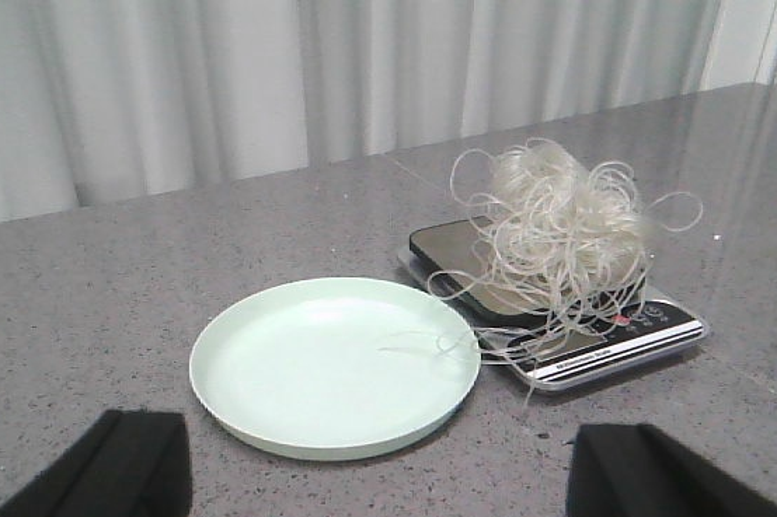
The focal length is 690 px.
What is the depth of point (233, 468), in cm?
38.3
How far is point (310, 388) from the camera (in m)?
0.437
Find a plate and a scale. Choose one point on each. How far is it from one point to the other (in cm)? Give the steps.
Plate: at (323, 367), depth ≈ 45.6 cm
Scale: at (654, 332), depth ≈ 46.2 cm
Gap in the image plane ≈ 22.2 cm
Depth gap = 46.2 − 45.6 = 0.6 cm
Straight-line distance = √(gap in the image plane² + depth gap²) = √(22.2² + 0.6²) = 22.2 cm
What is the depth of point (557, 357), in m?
0.436
